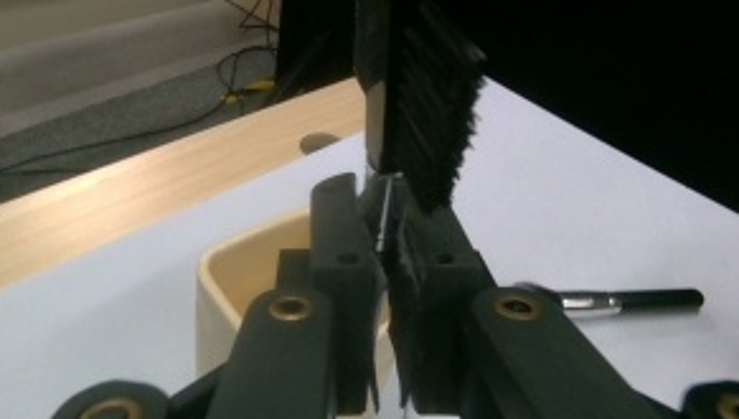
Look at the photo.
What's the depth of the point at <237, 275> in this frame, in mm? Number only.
270

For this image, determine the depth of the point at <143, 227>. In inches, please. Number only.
15.3

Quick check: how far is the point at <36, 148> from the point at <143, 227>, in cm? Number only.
123.7

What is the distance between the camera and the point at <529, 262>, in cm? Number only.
45.0

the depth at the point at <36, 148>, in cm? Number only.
138.0

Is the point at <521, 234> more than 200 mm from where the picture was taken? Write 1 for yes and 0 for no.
1

